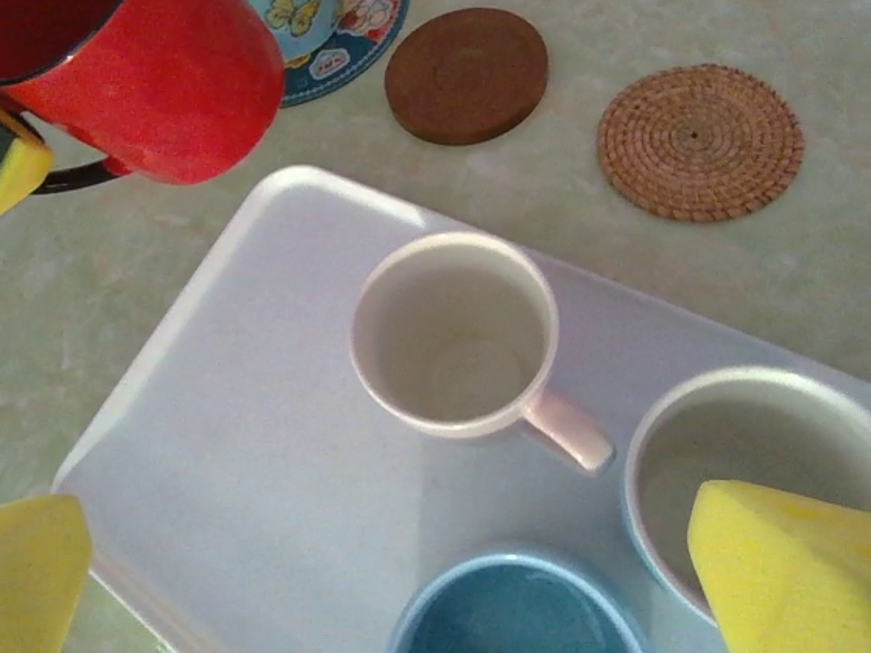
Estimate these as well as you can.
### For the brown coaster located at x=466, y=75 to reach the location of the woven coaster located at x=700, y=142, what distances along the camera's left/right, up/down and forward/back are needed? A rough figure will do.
right: 13cm; down: 6cm; back: 6cm

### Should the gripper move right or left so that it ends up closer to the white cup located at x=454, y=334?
right

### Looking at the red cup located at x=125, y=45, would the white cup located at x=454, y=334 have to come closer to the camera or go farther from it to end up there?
closer

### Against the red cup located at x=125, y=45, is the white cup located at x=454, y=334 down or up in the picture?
down

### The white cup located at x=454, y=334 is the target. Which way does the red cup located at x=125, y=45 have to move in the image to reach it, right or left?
right

